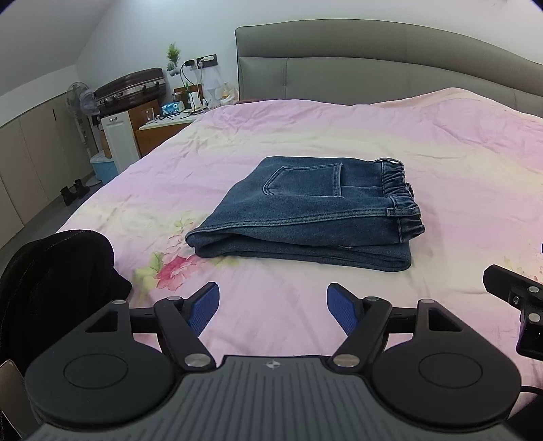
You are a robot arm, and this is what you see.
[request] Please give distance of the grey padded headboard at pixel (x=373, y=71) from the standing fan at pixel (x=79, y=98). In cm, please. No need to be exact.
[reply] 251 centimetres
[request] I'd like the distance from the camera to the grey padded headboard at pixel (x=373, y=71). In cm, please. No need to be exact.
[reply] 97 centimetres
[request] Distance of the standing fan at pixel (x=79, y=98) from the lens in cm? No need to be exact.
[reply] 163 centimetres
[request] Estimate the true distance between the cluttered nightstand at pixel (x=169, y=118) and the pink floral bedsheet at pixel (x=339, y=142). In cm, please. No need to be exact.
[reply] 126 centimetres
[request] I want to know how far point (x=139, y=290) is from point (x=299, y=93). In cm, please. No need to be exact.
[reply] 118 centimetres
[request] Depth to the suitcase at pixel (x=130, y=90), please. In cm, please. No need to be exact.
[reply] 134 centimetres
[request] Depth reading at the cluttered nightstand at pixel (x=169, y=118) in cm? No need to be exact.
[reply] 144 centimetres
